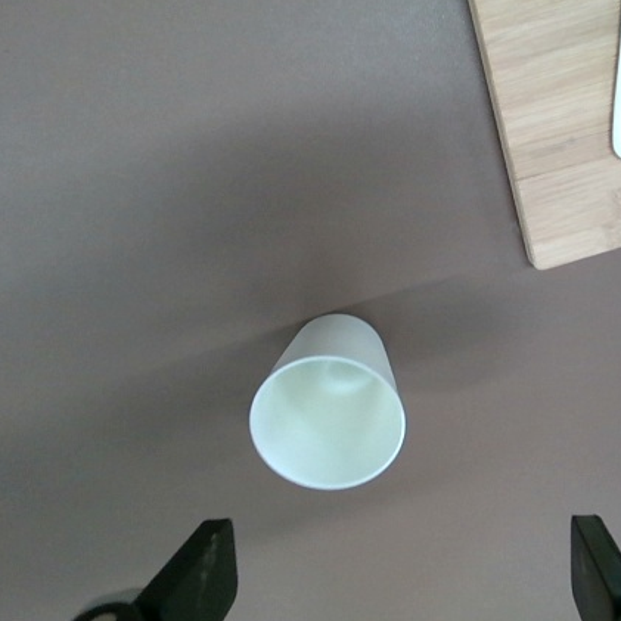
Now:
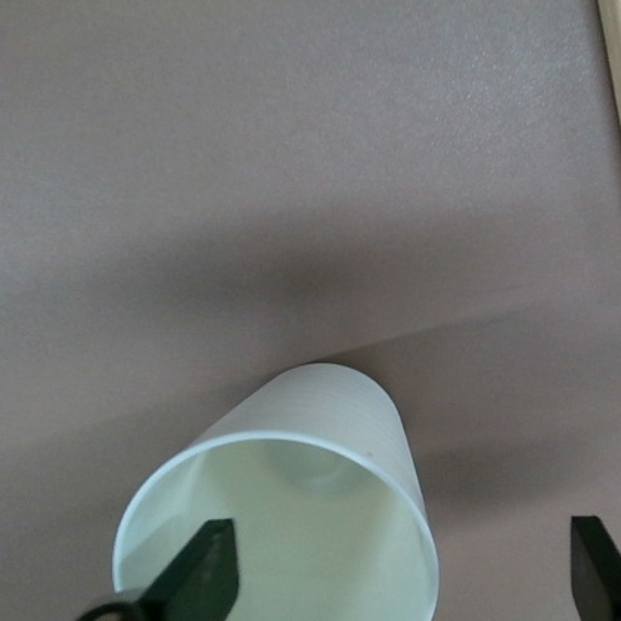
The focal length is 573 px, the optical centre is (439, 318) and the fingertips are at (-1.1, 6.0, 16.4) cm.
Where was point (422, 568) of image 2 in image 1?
[398, 419]
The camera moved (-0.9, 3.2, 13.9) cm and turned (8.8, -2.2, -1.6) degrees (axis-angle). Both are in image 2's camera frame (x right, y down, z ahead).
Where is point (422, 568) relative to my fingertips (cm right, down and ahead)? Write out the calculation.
Same point in image 1: (398, 419)
Lens distortion: small
With the camera's turn undone = (398, 419) rotated by (-8.8, 2.2, 1.6) degrees = (415, 512)
Shift in y = 512 − 568 = -56 px
Pixels from centre = 512 − 318 = 194 px
Depth = (focal length × move down − pixels from centre × move ahead) ÷ shift = (573 × 3.2 − 194 × 13.9) ÷ (-56) = (1833.6 − 2696.6) ÷ (-56) = -863 ÷ (-56) = 15.4 cm
Right of the camera = (x − centre x) × depth ÷ focal length = (422 − 439) × 15.4 ÷ 573 = -0.5 cm
Down from the camera = (y − centre y) × depth ÷ focal length = (568 − 318) × 15.4 ÷ 573 = 6.7 cm
From the fingertips = (right, down, depth) − fingertips = (-0.5, 6.7, 15.4) − (-1.1, 6.0, 16.4) = (0.6, 0.7, -1.0) cm
Between the fingers? yes
